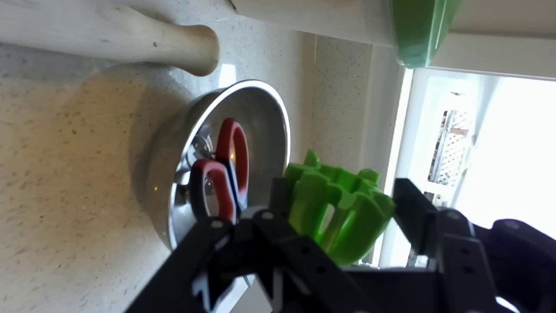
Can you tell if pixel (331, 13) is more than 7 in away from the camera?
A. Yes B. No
A
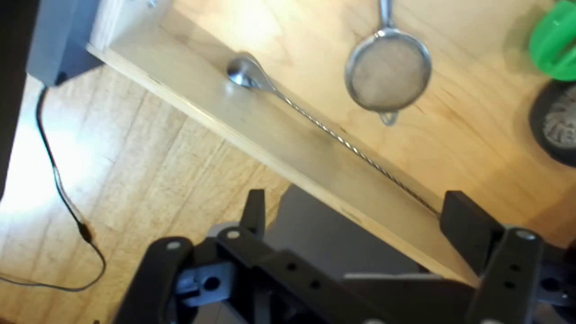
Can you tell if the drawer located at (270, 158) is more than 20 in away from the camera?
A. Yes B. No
B
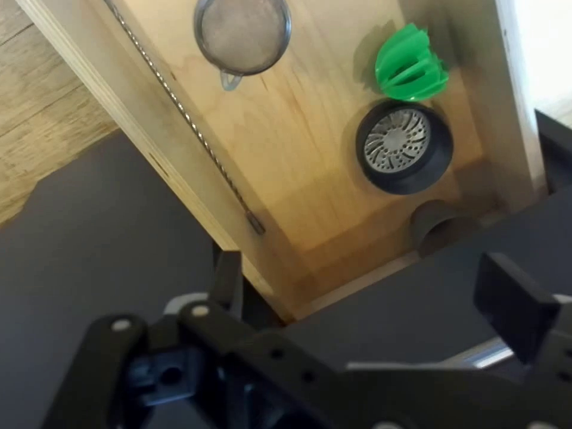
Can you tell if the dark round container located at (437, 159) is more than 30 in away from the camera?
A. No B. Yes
A
